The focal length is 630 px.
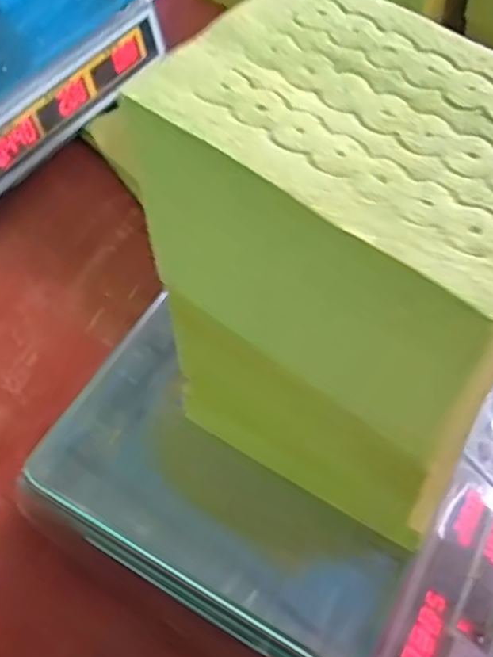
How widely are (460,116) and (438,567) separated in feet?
0.941

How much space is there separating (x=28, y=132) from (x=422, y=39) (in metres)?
0.434

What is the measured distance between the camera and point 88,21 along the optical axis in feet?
2.050

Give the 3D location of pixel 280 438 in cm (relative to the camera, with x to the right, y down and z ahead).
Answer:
(2.0, 6.2, 36.0)

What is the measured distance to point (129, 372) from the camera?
0.417 m

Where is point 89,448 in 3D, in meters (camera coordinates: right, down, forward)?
(-0.097, 0.074, 0.392)

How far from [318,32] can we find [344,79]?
0.089 feet

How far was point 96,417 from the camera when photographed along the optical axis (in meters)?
0.400

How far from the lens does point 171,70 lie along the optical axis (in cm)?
24.3

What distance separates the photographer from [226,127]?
0.751ft

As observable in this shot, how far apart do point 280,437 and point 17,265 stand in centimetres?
32.5

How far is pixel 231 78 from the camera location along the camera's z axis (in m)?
0.244

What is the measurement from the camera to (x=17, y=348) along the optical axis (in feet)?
1.733

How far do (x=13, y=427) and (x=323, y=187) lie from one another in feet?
1.207

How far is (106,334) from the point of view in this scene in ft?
1.805

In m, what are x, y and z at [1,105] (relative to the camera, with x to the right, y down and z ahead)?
(-0.218, -0.199, 0.567)

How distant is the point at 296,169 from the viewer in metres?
0.220
